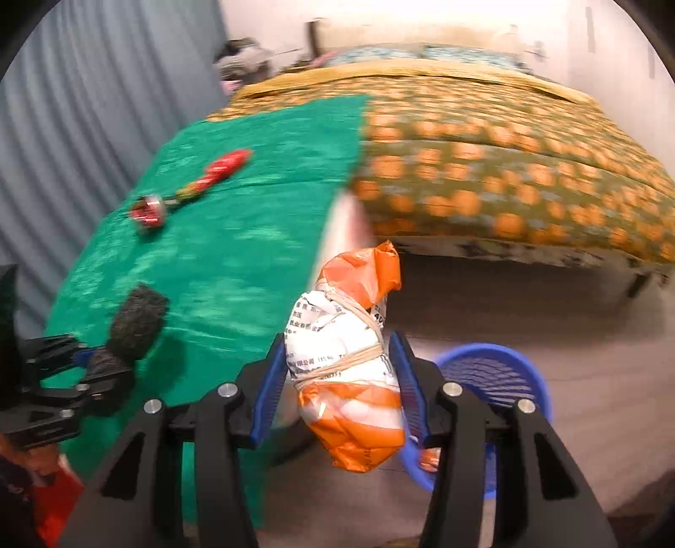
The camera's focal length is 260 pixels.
[request] How far is pixel x=427, y=246 to pixel x=452, y=168? [centimeters] Digits only.
[reply] 23.2
[request] distance from pixel x=261, y=149 to pixel x=501, y=384? [centimeters] Digits only.
[reply] 65.6
[request] From the camera's point of view, is pixel x=316, y=57 or pixel x=261, y=149 farther away?
[reply] pixel x=316, y=57
